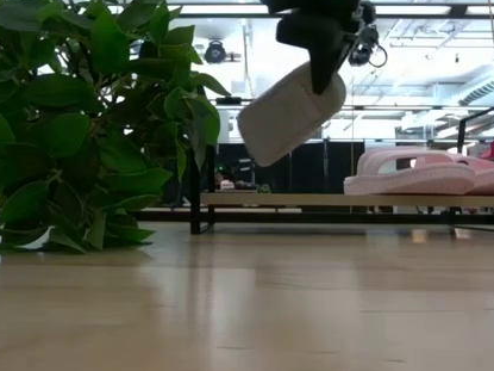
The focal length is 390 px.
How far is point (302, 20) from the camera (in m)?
0.38
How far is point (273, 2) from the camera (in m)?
0.44
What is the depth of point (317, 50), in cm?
38.4
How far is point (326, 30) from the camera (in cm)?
37.4
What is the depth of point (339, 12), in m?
0.42
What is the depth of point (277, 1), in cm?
43.3
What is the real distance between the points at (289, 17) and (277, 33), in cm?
2.0
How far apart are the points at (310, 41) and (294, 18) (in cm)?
2.8
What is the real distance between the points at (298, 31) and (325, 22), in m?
0.03
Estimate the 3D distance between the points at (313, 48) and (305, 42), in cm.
1.0
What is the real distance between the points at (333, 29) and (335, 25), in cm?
0.9
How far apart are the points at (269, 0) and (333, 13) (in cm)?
7.3
